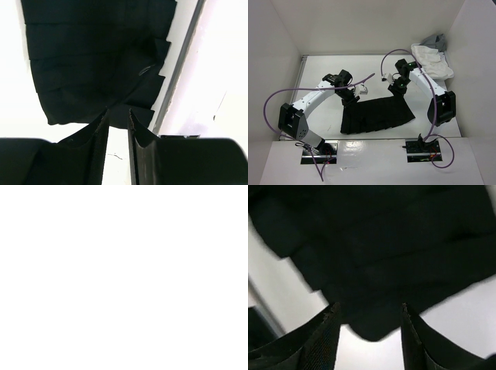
- would 0.06 m of forward travel leave the gripper short of the skirt at 381,213
Reply YES or NO.
= YES
